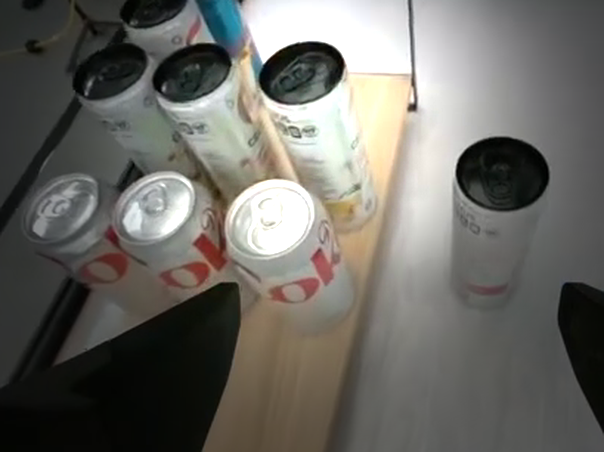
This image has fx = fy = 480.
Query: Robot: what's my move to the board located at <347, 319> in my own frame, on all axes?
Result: left 14mm, down 142mm, forward 222mm
